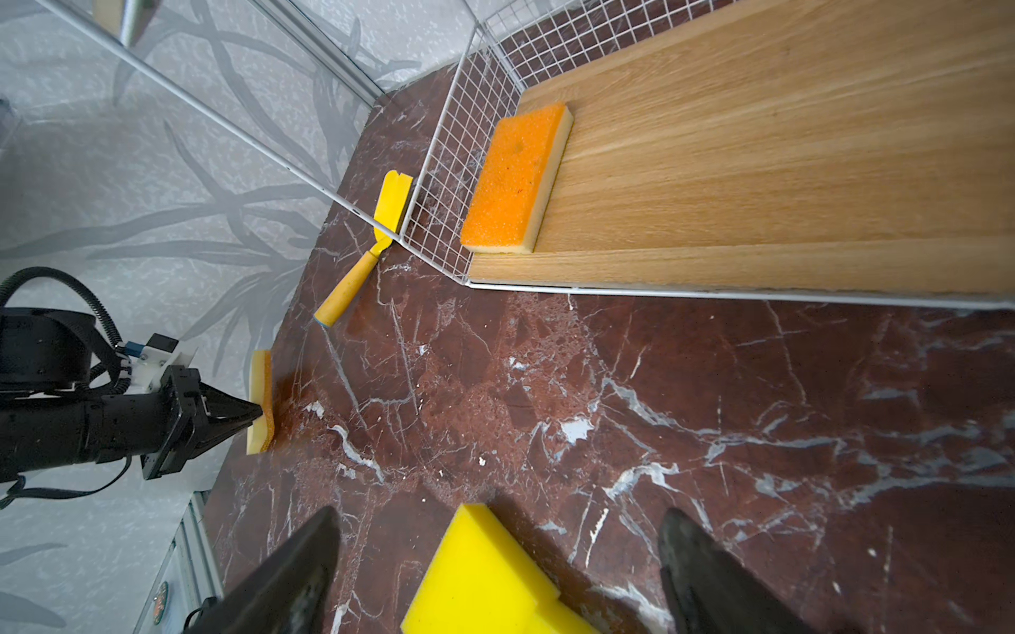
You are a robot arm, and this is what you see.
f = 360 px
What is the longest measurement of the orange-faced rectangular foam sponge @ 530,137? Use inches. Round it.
5
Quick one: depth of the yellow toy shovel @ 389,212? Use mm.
450
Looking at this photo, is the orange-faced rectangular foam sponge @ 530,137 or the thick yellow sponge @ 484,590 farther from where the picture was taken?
orange-faced rectangular foam sponge
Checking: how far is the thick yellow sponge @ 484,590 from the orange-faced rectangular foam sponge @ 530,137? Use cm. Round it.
30
